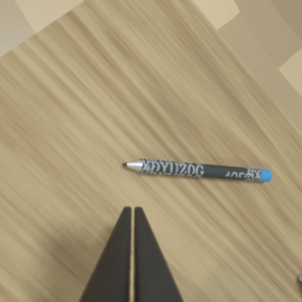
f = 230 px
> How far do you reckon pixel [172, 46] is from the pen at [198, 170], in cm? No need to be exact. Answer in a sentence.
From pixel [172, 46] to the pen at [198, 170] it is 10 centimetres.
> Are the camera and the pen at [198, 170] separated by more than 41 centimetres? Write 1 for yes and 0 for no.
0
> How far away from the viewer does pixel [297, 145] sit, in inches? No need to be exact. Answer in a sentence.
Relative to the camera, pixel [297, 145] sits at a depth of 9 inches.
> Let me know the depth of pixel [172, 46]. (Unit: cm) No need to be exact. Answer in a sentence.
Seen from the camera, pixel [172, 46] lies at a depth of 20 centimetres.
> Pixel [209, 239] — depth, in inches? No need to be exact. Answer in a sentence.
The camera sees pixel [209, 239] at a depth of 7 inches.
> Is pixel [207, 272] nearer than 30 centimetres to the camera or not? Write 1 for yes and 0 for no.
1
